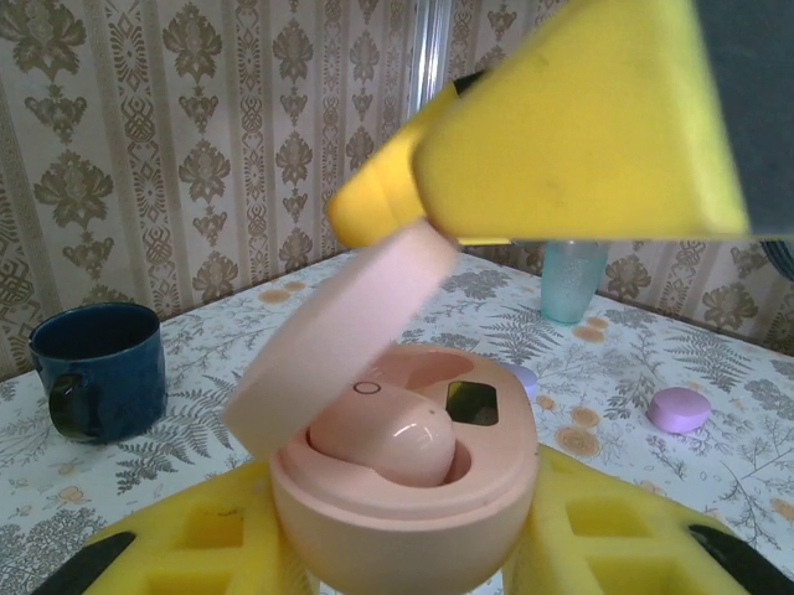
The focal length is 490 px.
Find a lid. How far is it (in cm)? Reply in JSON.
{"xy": [360, 310], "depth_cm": 5.7}
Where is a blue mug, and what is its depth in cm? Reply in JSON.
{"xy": [108, 396], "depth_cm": 36.2}
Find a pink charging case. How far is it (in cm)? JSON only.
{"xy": [370, 533], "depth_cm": 5.4}
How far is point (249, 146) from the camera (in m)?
0.604
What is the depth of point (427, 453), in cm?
6.1
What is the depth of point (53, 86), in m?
0.418
